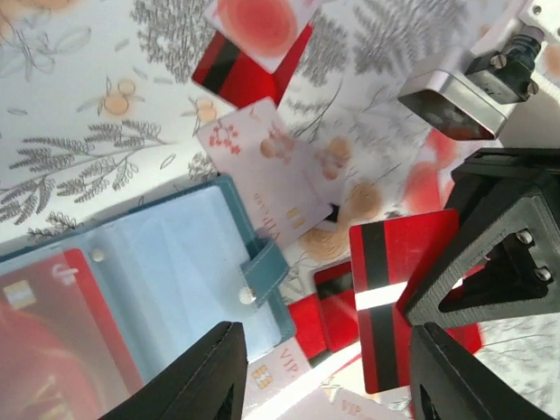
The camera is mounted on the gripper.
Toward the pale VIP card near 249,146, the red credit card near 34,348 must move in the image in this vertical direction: up.
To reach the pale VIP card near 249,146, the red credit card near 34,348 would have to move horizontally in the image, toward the right.
